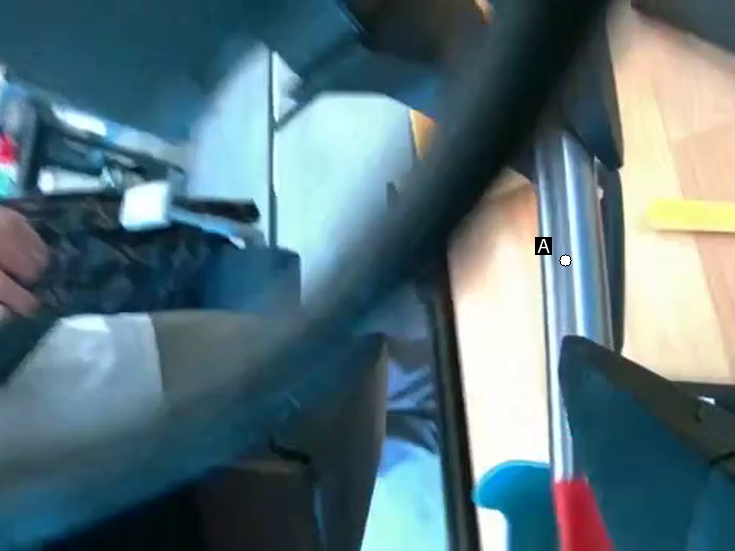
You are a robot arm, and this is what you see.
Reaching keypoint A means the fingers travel 2.2 cm right, 1.6 cm up and 1.9 cm forward.
